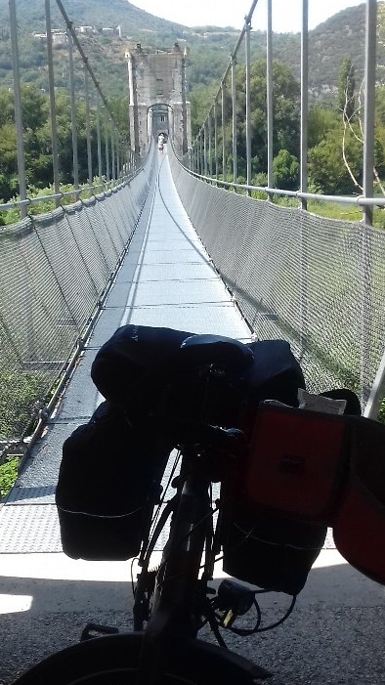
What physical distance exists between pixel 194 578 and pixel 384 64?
2419mm

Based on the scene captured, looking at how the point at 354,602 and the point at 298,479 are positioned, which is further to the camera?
the point at 354,602

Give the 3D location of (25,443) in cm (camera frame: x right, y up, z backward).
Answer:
(-71, -43, -426)

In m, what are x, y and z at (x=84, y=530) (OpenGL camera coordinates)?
(-0.16, -0.27, -1.44)

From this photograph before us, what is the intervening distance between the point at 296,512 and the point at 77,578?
1556 mm

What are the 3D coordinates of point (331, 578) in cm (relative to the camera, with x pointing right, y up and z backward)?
(36, -61, -261)

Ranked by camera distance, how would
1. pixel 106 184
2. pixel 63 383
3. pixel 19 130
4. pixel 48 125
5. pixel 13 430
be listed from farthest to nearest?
pixel 106 184, pixel 48 125, pixel 19 130, pixel 63 383, pixel 13 430

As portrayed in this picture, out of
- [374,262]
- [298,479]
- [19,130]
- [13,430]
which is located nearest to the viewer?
[298,479]

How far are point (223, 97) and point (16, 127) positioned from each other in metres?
20.1

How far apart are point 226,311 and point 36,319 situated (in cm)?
280

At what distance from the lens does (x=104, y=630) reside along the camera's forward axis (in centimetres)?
133

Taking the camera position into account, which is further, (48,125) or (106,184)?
(106,184)

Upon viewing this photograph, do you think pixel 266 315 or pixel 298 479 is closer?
pixel 298 479

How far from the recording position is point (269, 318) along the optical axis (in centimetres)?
617

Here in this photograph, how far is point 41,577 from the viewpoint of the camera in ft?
8.89

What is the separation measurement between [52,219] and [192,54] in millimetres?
74511

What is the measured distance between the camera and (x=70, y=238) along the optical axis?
8003 mm

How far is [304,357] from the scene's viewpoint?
500 cm

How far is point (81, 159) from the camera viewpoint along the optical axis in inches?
1047

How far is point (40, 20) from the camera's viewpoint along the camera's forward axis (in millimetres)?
12492

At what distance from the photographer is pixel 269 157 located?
10090 millimetres

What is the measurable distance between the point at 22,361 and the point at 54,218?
2608 mm

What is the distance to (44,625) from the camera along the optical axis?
7.86 feet
